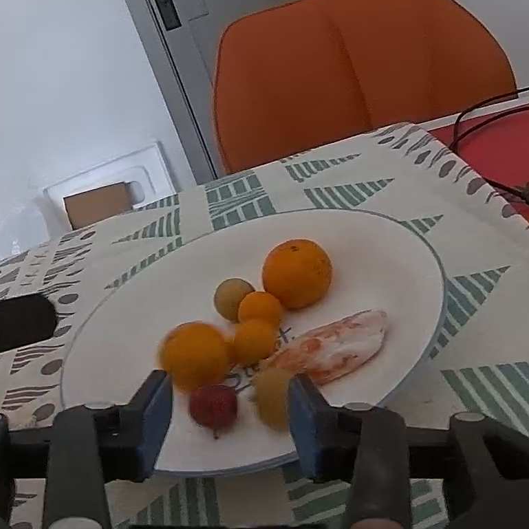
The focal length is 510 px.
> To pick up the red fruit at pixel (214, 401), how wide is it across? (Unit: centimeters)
2.4 cm
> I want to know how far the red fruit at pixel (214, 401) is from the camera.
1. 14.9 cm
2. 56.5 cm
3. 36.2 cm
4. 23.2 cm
4
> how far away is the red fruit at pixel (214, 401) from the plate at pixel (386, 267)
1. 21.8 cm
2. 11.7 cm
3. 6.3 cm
2
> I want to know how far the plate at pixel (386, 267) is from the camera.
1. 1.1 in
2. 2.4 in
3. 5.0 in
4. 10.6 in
4
